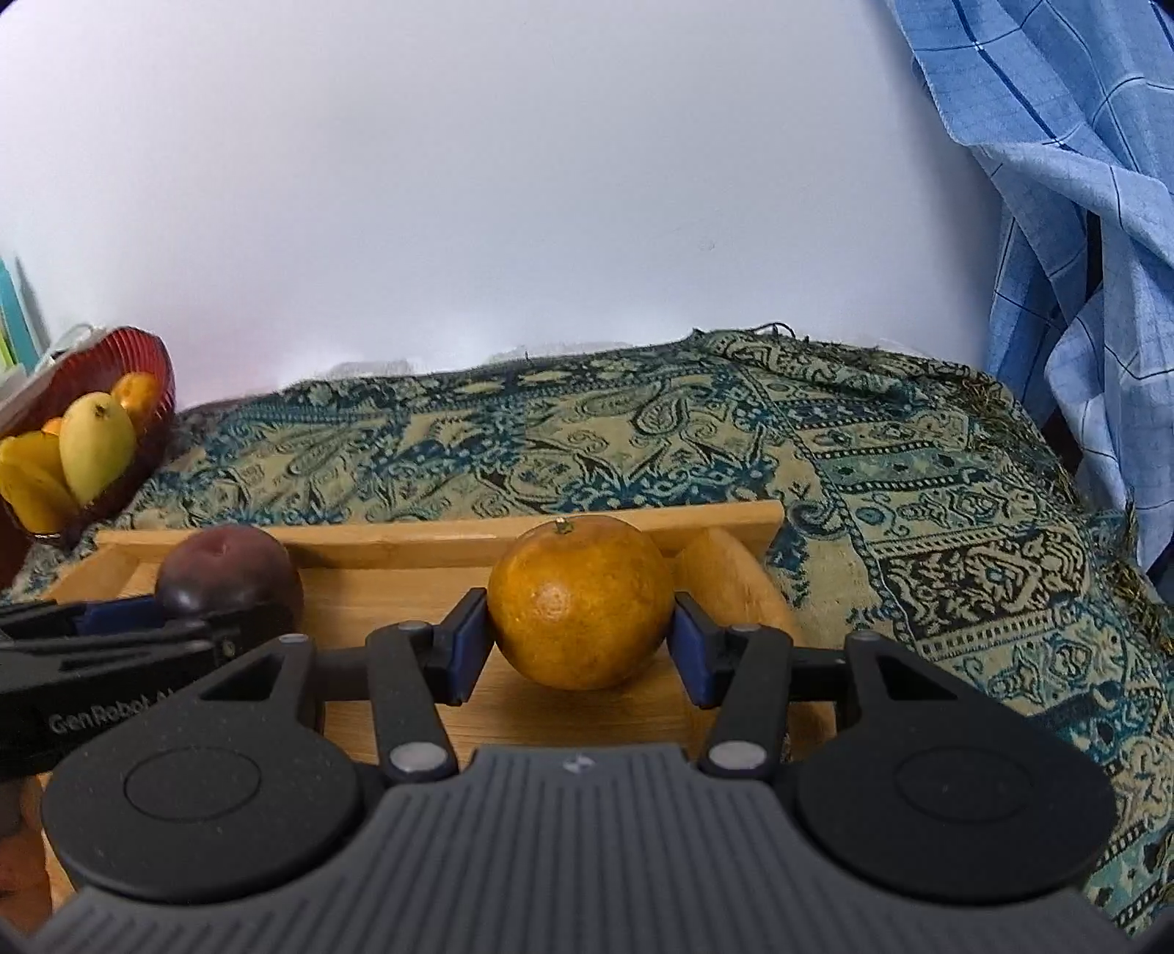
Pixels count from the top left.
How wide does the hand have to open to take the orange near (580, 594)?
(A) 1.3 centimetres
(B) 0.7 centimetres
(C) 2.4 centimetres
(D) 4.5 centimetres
D
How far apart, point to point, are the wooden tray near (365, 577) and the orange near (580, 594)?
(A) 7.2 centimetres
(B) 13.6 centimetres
B
